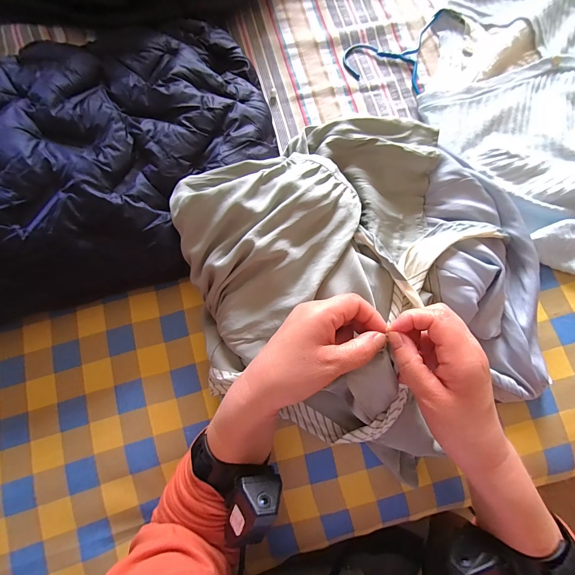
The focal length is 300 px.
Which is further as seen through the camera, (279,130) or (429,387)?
(279,130)

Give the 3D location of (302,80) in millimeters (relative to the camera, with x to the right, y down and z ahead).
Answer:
(21, -295, 422)

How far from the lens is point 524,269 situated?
32.9 centimetres

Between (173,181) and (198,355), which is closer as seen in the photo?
(173,181)

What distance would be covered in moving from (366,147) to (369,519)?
41.2 centimetres

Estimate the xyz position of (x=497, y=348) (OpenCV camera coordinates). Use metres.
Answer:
(0.231, 0.067, 0.325)

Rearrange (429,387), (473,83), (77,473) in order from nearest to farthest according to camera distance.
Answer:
(429,387)
(77,473)
(473,83)

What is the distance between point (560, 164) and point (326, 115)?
0.296 m

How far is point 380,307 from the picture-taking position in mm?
309

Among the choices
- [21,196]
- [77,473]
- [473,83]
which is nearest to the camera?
[21,196]

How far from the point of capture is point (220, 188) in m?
0.297

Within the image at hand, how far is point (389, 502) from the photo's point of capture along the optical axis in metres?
0.316

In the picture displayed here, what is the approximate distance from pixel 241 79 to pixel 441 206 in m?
0.290

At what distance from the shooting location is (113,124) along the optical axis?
0.306m

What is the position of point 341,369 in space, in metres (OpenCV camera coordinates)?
(0.041, 0.062, 0.224)

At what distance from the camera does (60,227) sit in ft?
0.932

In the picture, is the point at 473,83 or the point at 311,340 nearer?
the point at 311,340

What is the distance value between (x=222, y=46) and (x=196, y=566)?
0.540m

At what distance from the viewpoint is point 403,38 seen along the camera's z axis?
43.3 centimetres

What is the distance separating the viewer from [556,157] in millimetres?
364

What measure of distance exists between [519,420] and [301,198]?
13.26 inches

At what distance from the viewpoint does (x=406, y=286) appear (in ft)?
0.999

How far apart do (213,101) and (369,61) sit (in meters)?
0.251
